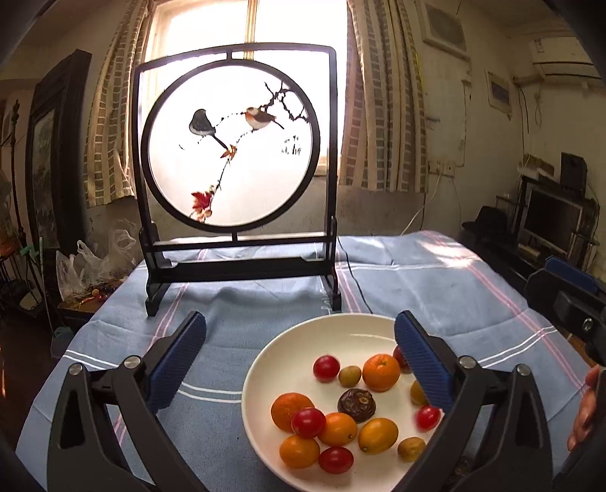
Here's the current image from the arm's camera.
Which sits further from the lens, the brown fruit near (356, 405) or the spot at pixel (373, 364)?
The spot at pixel (373, 364).
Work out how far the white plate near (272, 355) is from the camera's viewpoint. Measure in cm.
25.9 centimeters.
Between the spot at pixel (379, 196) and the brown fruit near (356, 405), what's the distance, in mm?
1051 millimeters.
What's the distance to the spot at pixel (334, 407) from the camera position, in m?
0.211 meters.
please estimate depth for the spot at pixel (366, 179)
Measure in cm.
91.3 centimeters.
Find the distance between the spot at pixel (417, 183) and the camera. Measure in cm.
90.5 centimeters.
